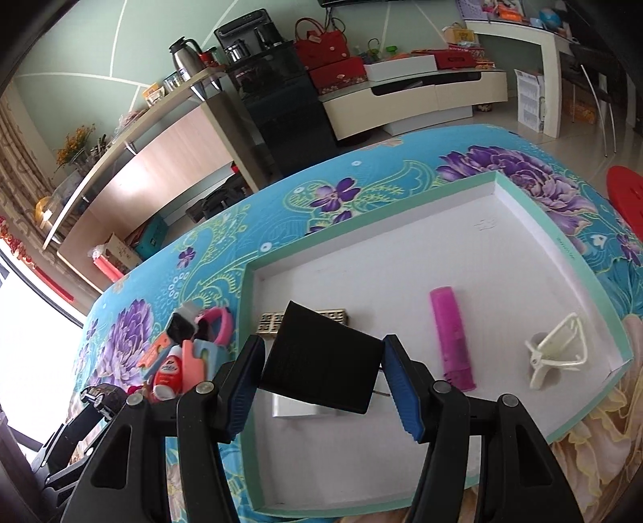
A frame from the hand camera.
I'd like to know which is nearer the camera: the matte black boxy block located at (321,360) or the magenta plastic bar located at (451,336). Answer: matte black boxy block
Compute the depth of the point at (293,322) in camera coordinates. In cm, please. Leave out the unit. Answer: 9.8
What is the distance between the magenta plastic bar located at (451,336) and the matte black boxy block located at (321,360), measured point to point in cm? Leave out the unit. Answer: 10.3
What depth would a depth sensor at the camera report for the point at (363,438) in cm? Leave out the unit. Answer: 14.0
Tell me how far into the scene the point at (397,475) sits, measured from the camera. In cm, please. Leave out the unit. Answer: 11.6
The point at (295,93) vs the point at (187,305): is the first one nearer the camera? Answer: No.
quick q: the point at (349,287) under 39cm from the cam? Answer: Yes.
